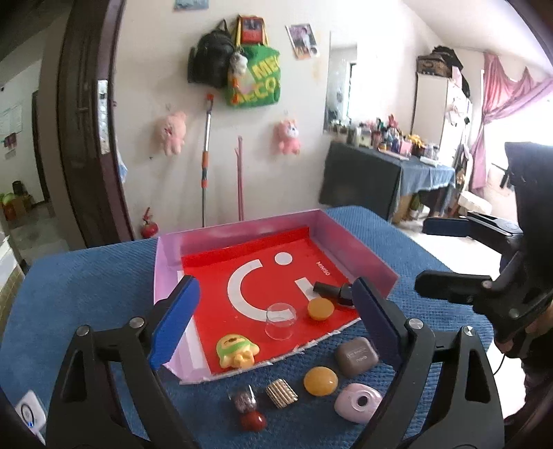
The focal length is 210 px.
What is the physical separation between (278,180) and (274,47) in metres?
0.956

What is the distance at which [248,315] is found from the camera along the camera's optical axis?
278mm

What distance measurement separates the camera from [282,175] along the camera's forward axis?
1.531m

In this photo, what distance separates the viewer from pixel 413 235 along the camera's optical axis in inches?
71.16

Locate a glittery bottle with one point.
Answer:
(244, 401)

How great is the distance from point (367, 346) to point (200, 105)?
130.3 centimetres

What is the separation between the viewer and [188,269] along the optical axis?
13.47 inches

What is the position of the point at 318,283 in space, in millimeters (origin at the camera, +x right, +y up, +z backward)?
(68, -97, -315)

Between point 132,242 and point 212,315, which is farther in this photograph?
point 132,242

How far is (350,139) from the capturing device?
1.499m

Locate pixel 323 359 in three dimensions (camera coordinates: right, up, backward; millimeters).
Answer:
(61, -173, -219)

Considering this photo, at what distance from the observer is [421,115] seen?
5.746 feet

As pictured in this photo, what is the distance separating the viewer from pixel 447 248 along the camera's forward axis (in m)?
1.574

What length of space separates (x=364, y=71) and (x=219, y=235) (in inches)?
73.56

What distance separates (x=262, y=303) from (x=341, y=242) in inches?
7.03

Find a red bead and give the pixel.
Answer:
[253, 420]

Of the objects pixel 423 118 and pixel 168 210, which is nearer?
pixel 168 210

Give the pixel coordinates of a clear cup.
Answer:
(281, 321)

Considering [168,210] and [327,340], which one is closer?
[327,340]

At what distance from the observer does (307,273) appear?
35.9 cm
